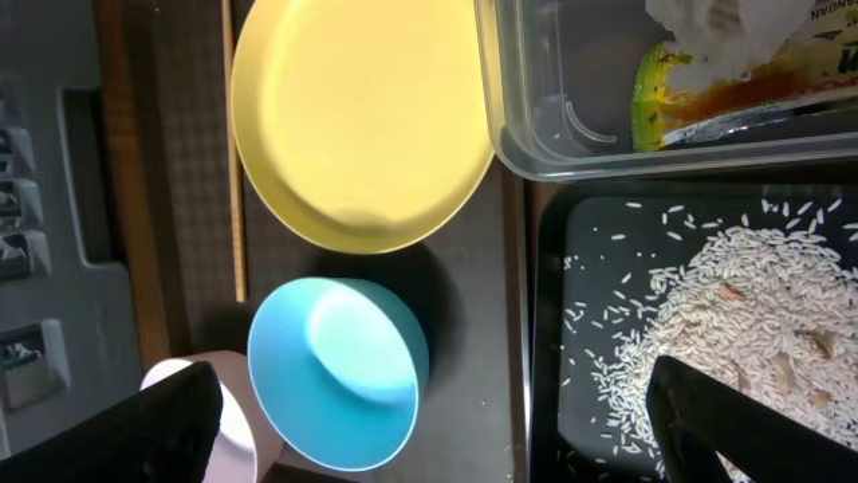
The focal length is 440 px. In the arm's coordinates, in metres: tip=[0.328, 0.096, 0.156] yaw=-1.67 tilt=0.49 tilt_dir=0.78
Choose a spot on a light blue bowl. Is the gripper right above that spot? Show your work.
Light blue bowl: at (338, 353)
Where the gripper would land: (536, 269)
Offset right in the image ≈ -0.136 m
Offset up in the image ≈ -0.072 m
Image right, in the arm's axes = (cos(yaw), sin(yaw)) = (cos(-1.67), sin(-1.67)) = (-0.099, -0.995)
Image up, in the arm's axes = (-sin(yaw), cos(yaw)) = (0.995, -0.099)
Move = offset right * image right + offset up * image up = -0.136 * (-0.099, -0.995) + (-0.072) * (0.995, -0.099) = (-0.058, 0.142) m
Target = tip + move = (0.328, 0.096) + (-0.058, 0.142) = (0.270, 0.238) m
Distance to move = sqrt((-0.058)^2 + 0.142^2) = 0.153 m
Lined up (within 0.02 m)? 0.153 >= 0.02, so no
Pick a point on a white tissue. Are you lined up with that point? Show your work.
White tissue: at (733, 46)
Where the gripper would land: (536, 269)
Offset right in the image ≈ 0.077 m
Offset up in the image ≈ 0.099 m
Image right, in the arm's axes = (cos(yaw), sin(yaw)) = (cos(-1.67), sin(-1.67)) = (-0.099, -0.995)
Image up, in the arm's axes = (-sin(yaw), cos(yaw)) = (0.995, -0.099)
Move = offset right * image right + offset up * image up = 0.077 * (-0.099, -0.995) + 0.099 * (0.995, -0.099) = (0.091, -0.086) m
Target = tip + move = (0.328, 0.096) + (0.091, -0.086) = (0.419, 0.010) m
Distance to move = sqrt(0.091^2 + (-0.086)^2) = 0.125 m
Lined up (within 0.02 m)? 0.125 >= 0.02, so no
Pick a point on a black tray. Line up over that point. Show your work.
Black tray: at (587, 207)
Where the gripper would land: (536, 269)
Offset right in the image ≈ 0.026 m
Offset up in the image ≈ 0.036 m
Image right, in the arm's axes = (cos(yaw), sin(yaw)) = (cos(-1.67), sin(-1.67)) = (-0.099, -0.995)
Image up, in the arm's axes = (-sin(yaw), cos(yaw)) = (0.995, -0.099)
Move = offset right * image right + offset up * image up = 0.026 * (-0.099, -0.995) + 0.036 * (0.995, -0.099) = (0.033, -0.029) m
Target = tip + move = (0.328, 0.096) + (0.033, -0.029) = (0.361, 0.067) m
Distance to move = sqrt(0.033^2 + (-0.029)^2) = 0.044 m
Already lined up (within 0.02 m)? 0.044 >= 0.02, so no
